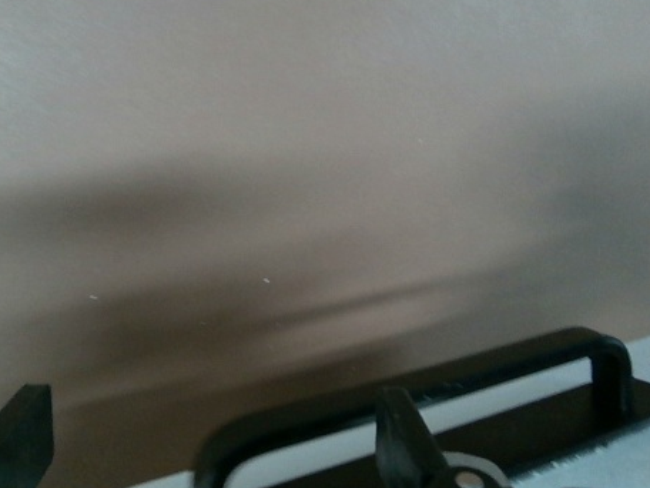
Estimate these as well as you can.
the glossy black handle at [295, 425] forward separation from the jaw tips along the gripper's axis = 55 mm.
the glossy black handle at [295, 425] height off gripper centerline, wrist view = 38 mm down.
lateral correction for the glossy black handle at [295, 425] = 28 mm to the right.
